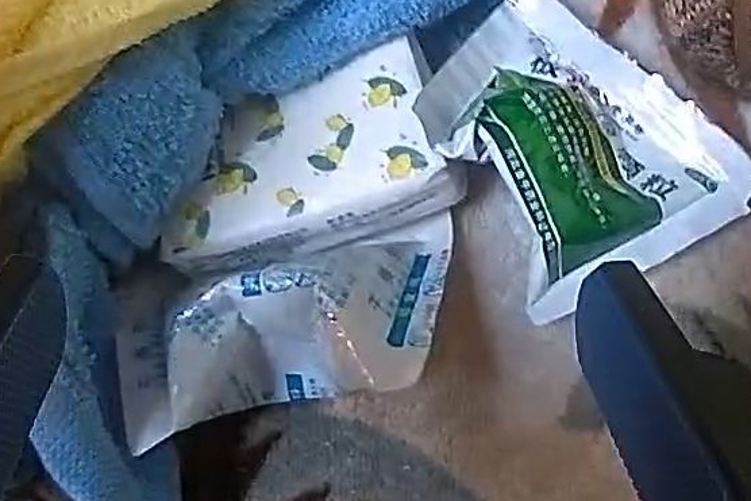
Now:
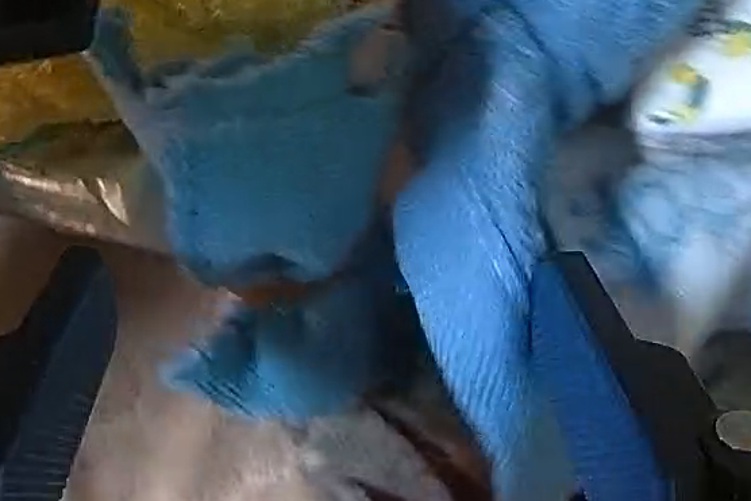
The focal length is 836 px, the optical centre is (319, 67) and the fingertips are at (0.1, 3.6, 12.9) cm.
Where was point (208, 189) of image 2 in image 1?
out of view
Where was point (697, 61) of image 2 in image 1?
[204, 200]
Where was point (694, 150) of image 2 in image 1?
[215, 268]
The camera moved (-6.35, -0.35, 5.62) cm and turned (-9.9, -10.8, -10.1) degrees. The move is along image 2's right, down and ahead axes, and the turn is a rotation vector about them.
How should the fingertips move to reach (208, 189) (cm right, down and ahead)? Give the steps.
Same point in image 1: out of view, so can't triangulate
Estimated depth ≈ 13.1 cm
Right of the camera = (x − centre x) × depth ÷ focal length = (208 − 319) × 13.1 ÷ 836 = -1.7 cm
Down from the camera = (y − centre y) × depth ÷ focal length = (189 − 67) × 13.1 ÷ 836 = 1.9 cm
Offset = (right, down, depth) − fingertips = (-1.7, 1.9, 13.1) − (0.1, 3.6, 12.9) = (-1.8, -1.7, 0.2) cm
Is that point where the fingertips would close? maybe
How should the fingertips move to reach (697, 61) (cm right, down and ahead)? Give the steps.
Same point in image 1: (204, 200)
Lens distortion: too large to triangulate
Estimated depth ≈ 14.6 cm
Right of the camera ≈ 7.1 cm
Down from the camera ≈ -0.1 cm
Offset = (right, down, depth) − fingertips = (7.1, -0.1, 14.6) − (0.1, 3.6, 12.9) = (7.0, -3.7, 1.7) cm
Is that point where the fingertips would close? no
